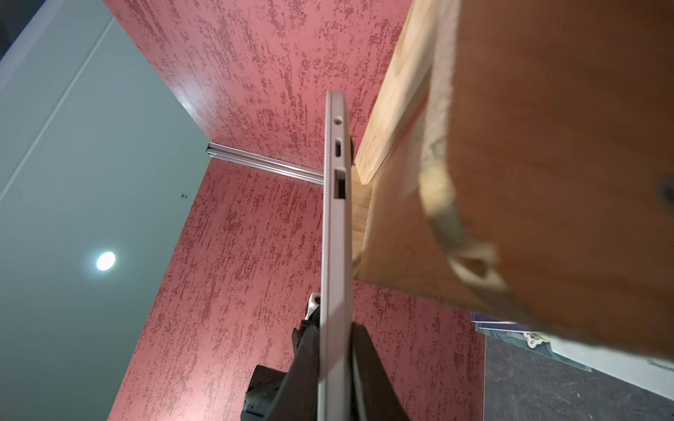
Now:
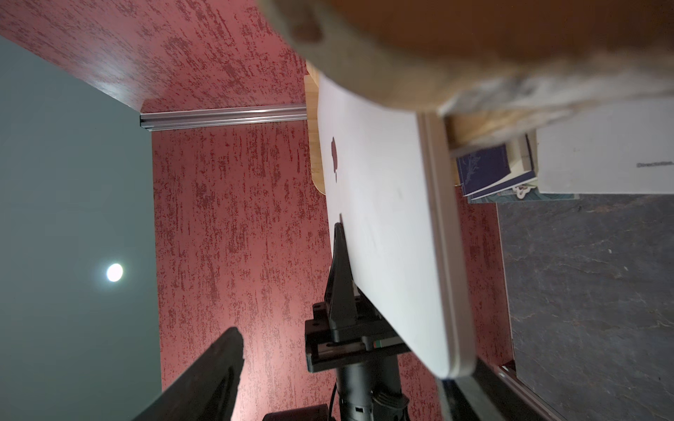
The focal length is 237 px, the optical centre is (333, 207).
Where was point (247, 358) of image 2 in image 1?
[210, 392]
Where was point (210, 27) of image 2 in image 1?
[295, 111]
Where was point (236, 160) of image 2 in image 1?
[269, 202]
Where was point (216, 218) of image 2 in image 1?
[235, 244]
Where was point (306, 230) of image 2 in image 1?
[308, 282]
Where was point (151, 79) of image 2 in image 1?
[234, 125]
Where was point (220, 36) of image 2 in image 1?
[299, 117]
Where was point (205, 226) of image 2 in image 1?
[223, 247]
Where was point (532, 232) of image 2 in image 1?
[513, 355]
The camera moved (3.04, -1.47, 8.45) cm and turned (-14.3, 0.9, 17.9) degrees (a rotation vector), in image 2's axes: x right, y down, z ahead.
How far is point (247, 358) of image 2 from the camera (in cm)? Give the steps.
Match in image 1: (210, 392)
Lens distortion: small, but non-square pixels can throw off triangulation
Depth ≈ 65.9 cm
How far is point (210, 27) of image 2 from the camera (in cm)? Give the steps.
Match in image 1: (295, 111)
Lens distortion: small, but non-square pixels can throw off triangulation
Depth ≈ 38.2 cm
